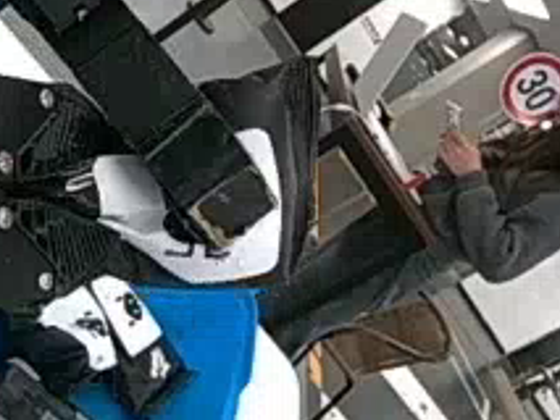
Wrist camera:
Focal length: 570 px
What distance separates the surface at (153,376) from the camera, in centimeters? That's 45.6 centimeters.
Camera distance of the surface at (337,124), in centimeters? That's 120.5 centimeters.
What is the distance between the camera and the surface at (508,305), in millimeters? The surface at (508,305) sits about 6516 millimeters away.
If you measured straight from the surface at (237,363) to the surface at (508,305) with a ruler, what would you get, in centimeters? About 665.0 centimeters, straight-line.
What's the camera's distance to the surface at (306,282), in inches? Maybe 57.3 inches.
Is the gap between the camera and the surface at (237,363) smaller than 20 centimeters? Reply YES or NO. NO.
